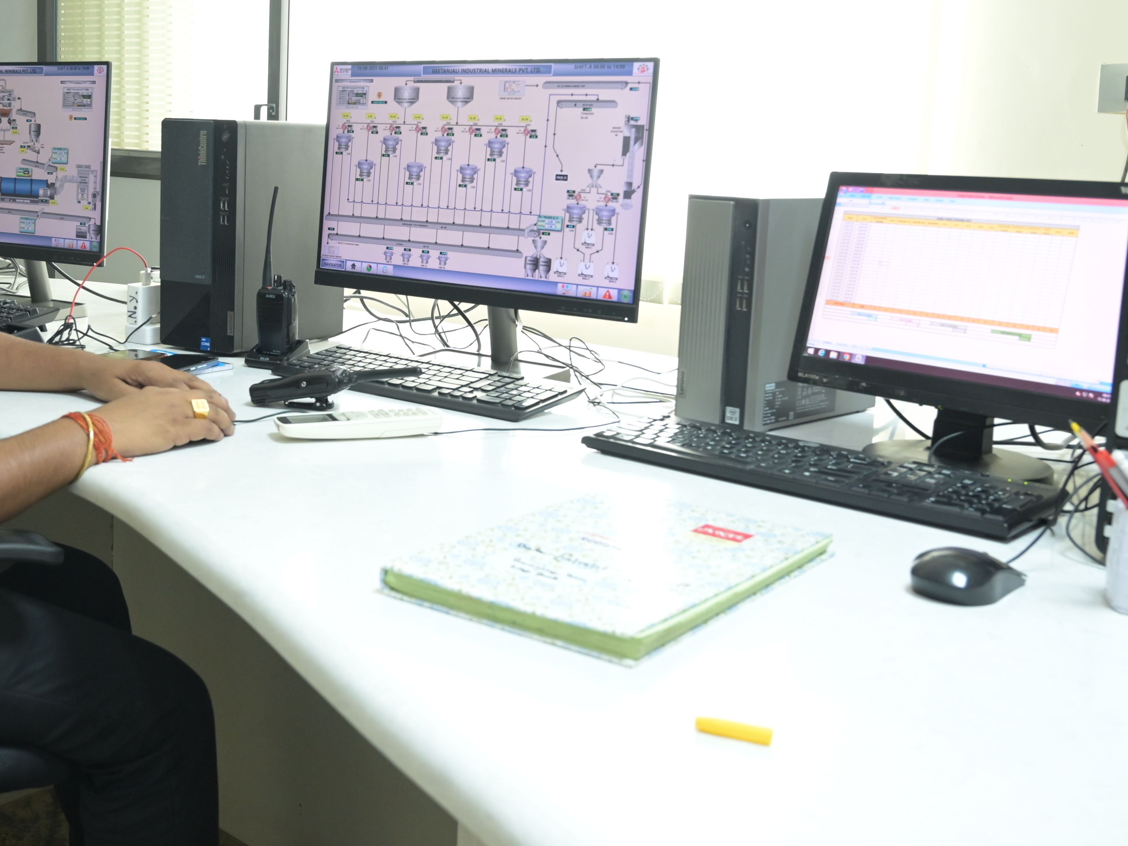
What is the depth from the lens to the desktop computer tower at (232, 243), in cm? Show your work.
Opposite edges: (236, 120), (236, 354)
Actual span across the line of sight ≈ 36.2 cm
Span in the image = 354 − 120 = 234 px
Focal length ≈ 1410 px
Distance from the camera = focal length × actual span ÷ span in the image = 1410 × 36.2 ÷ 234 = 218.1 cm
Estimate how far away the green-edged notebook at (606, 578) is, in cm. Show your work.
Opposite edges: (384, 581), (829, 536)
Actual span across the line of sight ≈ 34.2 cm
Span in the image = √((829 − 384)² + (581 − 536)²) = 447 px
Distance from the camera = focal length × actual span ÷ span in the image = 1410 × 34.2 ÷ 447 = 107.9 cm
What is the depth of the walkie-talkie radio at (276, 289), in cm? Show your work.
Opposite edges: (279, 188), (271, 361)
Actual span across the line of sight ≈ 23.9 cm
Span in the image = √((279 − 271)² + (361 − 188)²) = 173 px
Distance from the camera = focal length × actual span ÷ span in the image = 1410 × 23.9 ÷ 173 = 194.8 cm
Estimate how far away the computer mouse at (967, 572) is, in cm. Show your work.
Opposite edges: (911, 566), (1023, 585)
Actual span across the line of sight ≈ 8.5 cm
Span in the image = √((1023 − 911)² + (585 − 566)²) = 114 px
Distance from the camera = focal length × actual span ÷ span in the image = 1410 × 8.5 ÷ 114 = 105.1 cm
